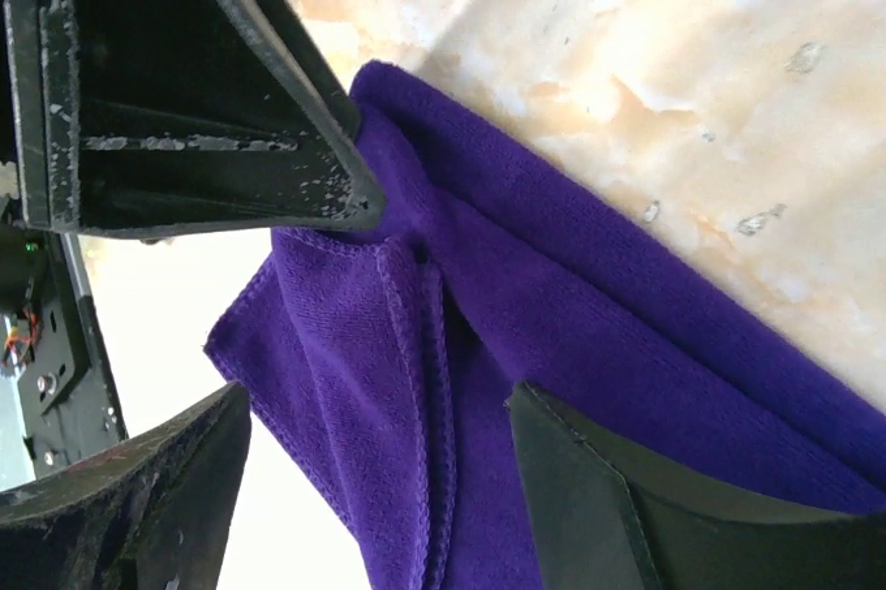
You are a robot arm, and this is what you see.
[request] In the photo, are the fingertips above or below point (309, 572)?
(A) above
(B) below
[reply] A
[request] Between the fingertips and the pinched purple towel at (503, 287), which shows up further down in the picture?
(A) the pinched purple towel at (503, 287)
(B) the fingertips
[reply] B
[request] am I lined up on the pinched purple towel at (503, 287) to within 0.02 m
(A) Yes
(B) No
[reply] B
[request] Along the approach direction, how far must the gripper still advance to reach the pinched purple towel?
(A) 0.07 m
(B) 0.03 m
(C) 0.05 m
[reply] B
